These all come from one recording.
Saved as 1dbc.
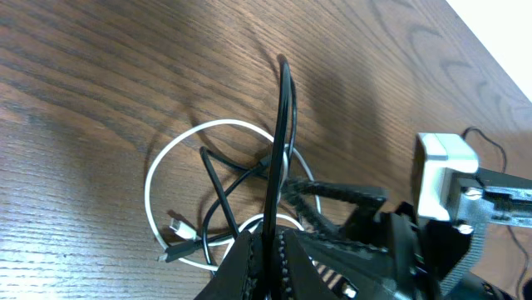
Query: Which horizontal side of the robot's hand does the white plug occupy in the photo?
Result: Left.
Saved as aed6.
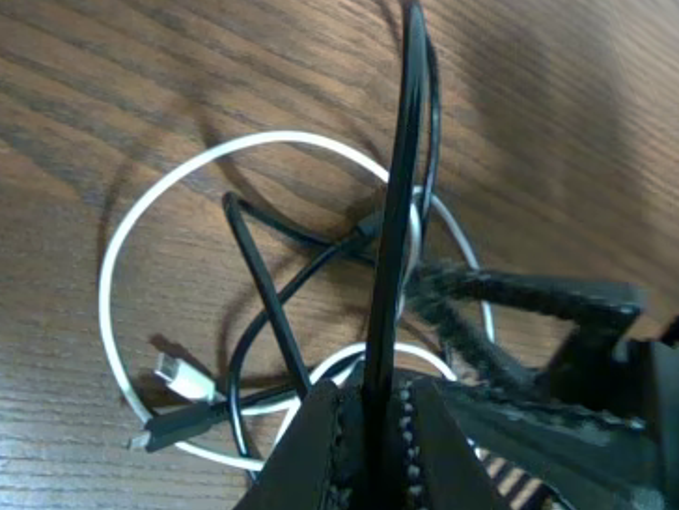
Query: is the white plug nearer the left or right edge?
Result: Left.
